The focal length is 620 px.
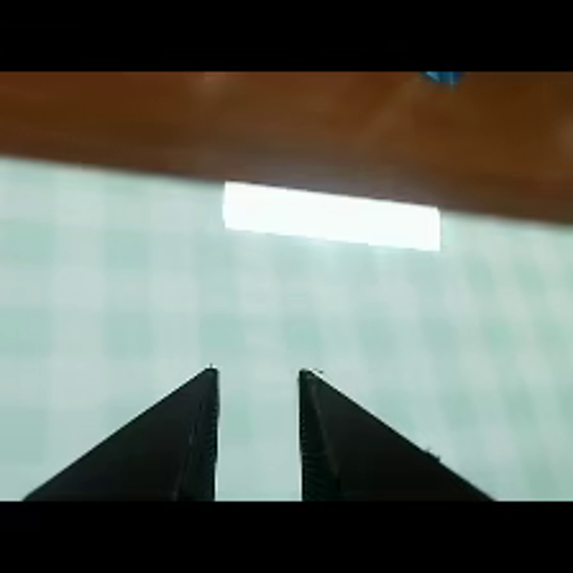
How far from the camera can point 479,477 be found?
548 mm

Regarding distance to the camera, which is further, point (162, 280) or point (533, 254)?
point (533, 254)

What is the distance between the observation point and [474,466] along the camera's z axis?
0.550 meters

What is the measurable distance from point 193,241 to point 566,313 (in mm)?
440

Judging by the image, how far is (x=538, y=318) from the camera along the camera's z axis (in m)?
0.671

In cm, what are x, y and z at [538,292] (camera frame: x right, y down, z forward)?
(30.5, -0.4, 68.9)

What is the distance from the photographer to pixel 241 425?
47.4 centimetres

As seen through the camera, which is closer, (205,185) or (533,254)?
(205,185)

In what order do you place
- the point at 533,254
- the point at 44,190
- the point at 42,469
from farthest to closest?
the point at 533,254 → the point at 44,190 → the point at 42,469

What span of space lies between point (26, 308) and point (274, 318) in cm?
20.0

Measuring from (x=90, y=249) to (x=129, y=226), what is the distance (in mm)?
41

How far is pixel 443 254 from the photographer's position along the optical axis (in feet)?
2.141

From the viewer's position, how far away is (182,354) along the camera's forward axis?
18.88 inches

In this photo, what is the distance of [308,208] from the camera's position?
602 millimetres

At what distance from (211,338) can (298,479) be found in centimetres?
12.9

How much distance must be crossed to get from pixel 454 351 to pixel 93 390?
1.133ft

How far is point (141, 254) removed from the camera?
1.656 ft

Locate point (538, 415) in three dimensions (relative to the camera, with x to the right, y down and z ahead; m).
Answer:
(0.269, 0.119, 0.609)

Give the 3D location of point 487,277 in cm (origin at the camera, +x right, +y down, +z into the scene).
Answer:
(23.8, -2.0, 66.5)

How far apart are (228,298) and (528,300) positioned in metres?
0.356

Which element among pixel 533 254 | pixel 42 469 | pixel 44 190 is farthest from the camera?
pixel 533 254

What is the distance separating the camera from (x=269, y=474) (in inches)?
18.39

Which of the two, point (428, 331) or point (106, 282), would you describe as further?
point (428, 331)
